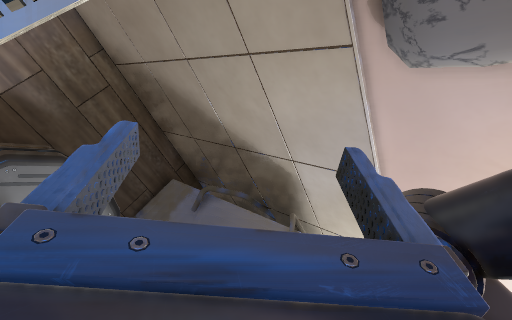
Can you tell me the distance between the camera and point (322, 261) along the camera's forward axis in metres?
0.071

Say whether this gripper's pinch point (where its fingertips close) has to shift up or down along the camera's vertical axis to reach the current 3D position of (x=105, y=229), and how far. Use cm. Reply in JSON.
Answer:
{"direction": "down", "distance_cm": 2.2}

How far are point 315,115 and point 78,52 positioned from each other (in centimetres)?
91.8

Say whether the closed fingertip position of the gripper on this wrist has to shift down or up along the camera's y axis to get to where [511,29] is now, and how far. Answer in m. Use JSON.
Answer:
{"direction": "up", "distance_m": 0.143}

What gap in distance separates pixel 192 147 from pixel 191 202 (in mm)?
235

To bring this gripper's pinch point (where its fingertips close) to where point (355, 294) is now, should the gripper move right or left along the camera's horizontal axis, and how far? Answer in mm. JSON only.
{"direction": "right", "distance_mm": 29}

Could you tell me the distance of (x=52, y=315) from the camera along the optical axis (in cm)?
5.1

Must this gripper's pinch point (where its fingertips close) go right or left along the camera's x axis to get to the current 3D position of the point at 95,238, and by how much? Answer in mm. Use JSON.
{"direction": "left", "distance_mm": 29}

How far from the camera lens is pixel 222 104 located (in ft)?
2.904

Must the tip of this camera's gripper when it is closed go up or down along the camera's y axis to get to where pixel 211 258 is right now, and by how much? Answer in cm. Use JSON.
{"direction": "down", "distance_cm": 2.8}

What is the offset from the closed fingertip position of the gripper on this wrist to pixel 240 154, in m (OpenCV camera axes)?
(-0.047, -0.014, 0.880)

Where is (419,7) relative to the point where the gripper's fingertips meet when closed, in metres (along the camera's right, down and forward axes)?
(0.214, -0.188, 0.210)

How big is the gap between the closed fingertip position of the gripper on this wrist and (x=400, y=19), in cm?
36.1

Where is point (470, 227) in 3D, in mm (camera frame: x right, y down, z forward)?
(158, 50, 217)

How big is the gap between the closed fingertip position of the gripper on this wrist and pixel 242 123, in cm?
73.5

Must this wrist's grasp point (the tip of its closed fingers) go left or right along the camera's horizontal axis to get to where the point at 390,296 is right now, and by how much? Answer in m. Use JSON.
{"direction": "right", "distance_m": 0.037}

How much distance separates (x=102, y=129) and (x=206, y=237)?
1262 mm

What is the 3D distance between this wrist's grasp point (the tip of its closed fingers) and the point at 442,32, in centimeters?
36.2

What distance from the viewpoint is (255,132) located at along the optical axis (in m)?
0.881

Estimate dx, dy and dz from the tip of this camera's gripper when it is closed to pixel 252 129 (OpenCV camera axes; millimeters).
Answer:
(-3, -86, 716)
